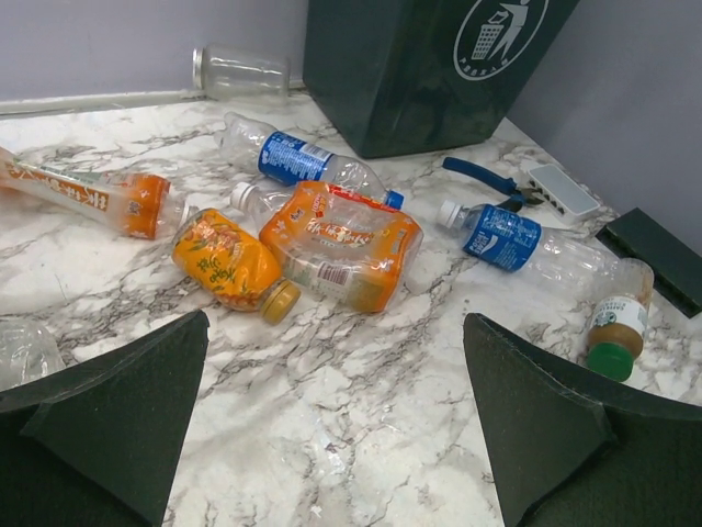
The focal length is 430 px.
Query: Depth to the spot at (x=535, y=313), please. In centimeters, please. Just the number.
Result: 49.4
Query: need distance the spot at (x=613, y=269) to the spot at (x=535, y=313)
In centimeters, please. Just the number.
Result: 10.0
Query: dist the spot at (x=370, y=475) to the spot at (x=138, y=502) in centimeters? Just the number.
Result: 26.9
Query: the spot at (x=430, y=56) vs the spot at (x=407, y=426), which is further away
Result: spot at (x=430, y=56)
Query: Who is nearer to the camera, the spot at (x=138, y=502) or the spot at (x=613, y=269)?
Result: spot at (x=138, y=502)
